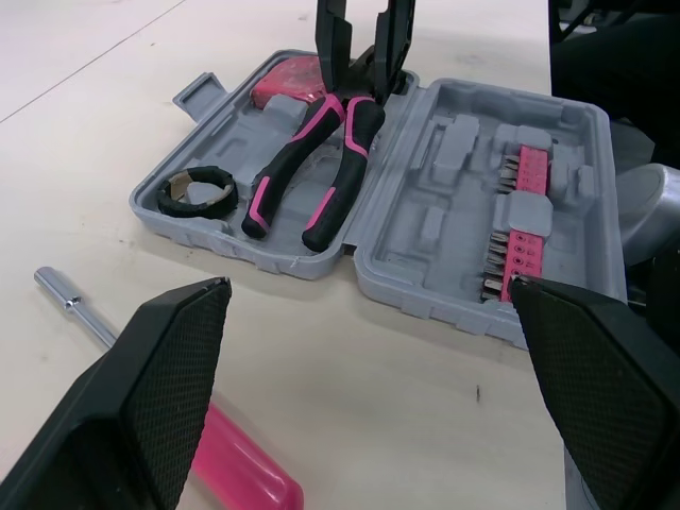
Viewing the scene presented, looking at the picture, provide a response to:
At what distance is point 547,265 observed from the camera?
0.676ft

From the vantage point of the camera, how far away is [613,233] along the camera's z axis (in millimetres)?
207

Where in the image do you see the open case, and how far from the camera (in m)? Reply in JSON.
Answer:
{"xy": [446, 203], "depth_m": 0.234}

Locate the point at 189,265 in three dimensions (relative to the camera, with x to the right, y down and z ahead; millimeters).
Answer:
(-80, 5, 223)

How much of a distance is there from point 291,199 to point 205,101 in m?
0.101

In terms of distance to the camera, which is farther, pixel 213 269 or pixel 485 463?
pixel 213 269

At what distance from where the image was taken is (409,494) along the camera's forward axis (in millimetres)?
152

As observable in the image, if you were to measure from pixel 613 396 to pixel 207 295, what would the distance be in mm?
74

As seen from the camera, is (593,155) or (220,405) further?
(593,155)

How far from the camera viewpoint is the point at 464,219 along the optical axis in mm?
227

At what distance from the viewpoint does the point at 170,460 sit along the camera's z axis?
6.7 centimetres

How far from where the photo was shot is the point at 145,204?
0.231 m

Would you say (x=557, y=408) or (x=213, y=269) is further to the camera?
(x=213, y=269)

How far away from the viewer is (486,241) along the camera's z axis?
21.7cm

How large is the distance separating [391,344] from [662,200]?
1.022 ft

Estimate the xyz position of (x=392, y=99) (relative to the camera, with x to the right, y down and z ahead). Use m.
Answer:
(0.039, -0.112, 0.298)

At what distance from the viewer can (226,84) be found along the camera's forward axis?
0.351 metres

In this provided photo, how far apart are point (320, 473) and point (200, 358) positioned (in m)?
0.101
